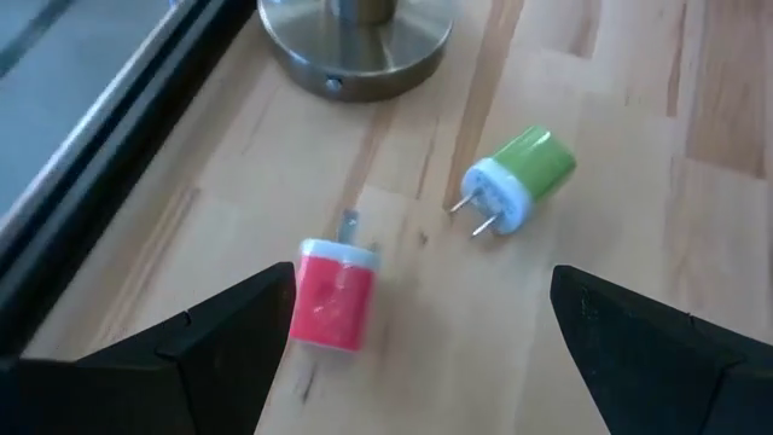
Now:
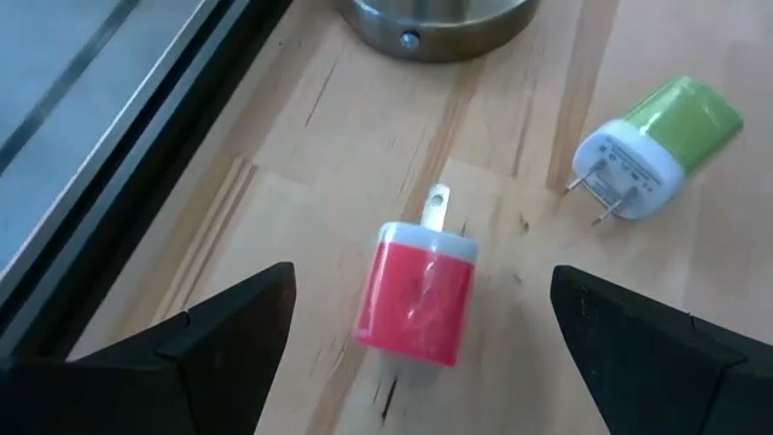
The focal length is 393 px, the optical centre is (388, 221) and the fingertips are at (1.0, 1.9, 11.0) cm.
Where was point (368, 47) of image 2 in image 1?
[299, 87]
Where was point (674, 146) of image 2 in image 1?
[526, 180]
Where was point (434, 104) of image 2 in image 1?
[354, 137]
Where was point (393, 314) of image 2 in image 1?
[308, 312]
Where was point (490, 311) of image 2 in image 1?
[396, 308]
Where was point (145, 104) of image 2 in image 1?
[95, 133]
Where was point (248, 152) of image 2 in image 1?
[190, 177]
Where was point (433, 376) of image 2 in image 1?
[347, 363]
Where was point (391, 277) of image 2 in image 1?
[309, 283]
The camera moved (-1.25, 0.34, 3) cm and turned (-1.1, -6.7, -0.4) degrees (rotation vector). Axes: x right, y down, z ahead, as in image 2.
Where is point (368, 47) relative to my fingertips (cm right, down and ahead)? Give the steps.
In image 1: (299, 87)
Lens distortion: small
Corrected for the turn = (299, 87) rotated by (1.1, 6.7, 0.4) degrees = (347, 81)
Disparity in y = 81 - 47 = 34 px
Pixels from centre = 81 - 221 = -140 px
Depth = (focal length * move down - pixels from centre * move ahead) / disparity = (393 * 0.34 - (-140) * 3) / 34 = (133.62 - (-420)) / 34 = 553.62 / 34 = 16.3 cm
Right of the camera = (x - centre x) * depth / focal length = (368 - 388) * 16.3 / 393 = -0.8 cm
Down from the camera = (y - centre y) * depth / focal length = (47 - 221) * 16.3 / 393 = -7.2 cm
Offset = (right, down, depth) - fingertips = (-0.8, -7.2, 16.3) - (1.0, 1.9, 11.0) = (-1.8, -9.1, 5.3) cm
Between the fingers? no
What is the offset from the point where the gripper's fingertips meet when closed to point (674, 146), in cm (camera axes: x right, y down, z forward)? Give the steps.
In image 1: (526, 180)
Lens distortion: small
Corrected for the turn = (526, 180) rotated by (1.1, 6.7, 0.4) degrees = (581, 171)
Disparity in x = 581 - 674 = -93 px
Pixels from centre = 581 - 388 = 193 px
Depth = (focal length * move right - pixels from centre * move ahead) / disparity = (393 * (-1.25) - 193 * 3) / (-93) = (-491.25 - 579) / (-93) = -1070.25 / (-93) = 11.5 cm
Right of the camera = (x - centre x) * depth / focal length = (674 - 388) * 11.5 / 393 = 8.4 cm
Down from the camera = (y - centre y) * depth / focal length = (146 - 221) * 11.5 / 393 = -2.2 cm
Offset = (right, down, depth) - fingertips = (8.4, -2.2, 11.5) - (1.0, 1.9, 11.0) = (7.4, -4.1, 0.5) cm
Between the fingers? no
